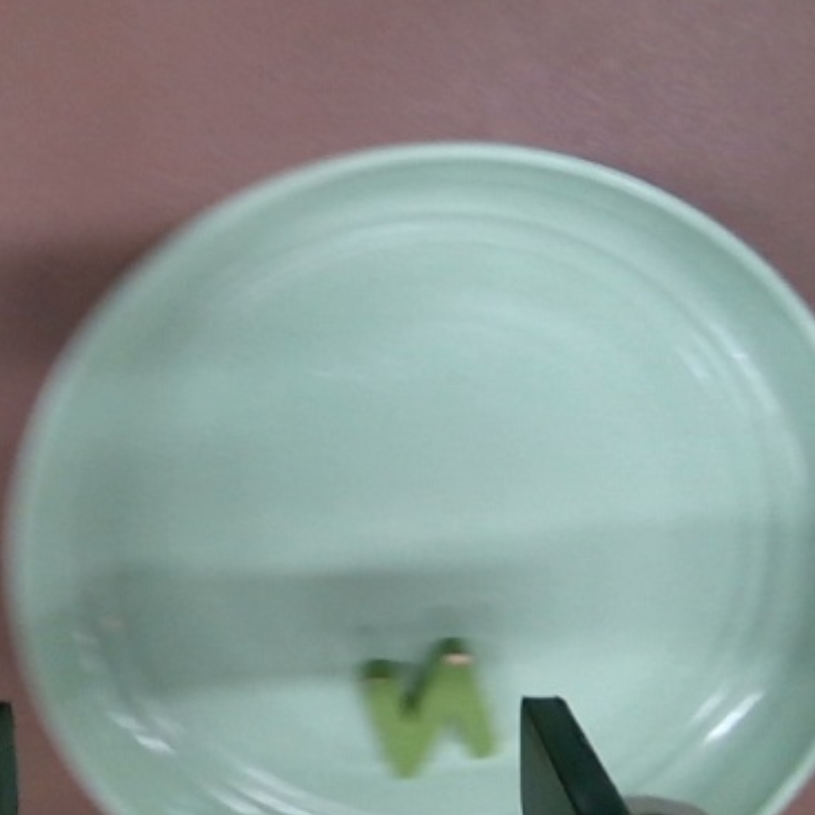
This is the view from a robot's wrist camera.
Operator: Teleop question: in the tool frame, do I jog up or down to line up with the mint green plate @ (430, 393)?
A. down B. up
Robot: B
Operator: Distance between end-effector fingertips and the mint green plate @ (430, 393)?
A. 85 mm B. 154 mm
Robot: A
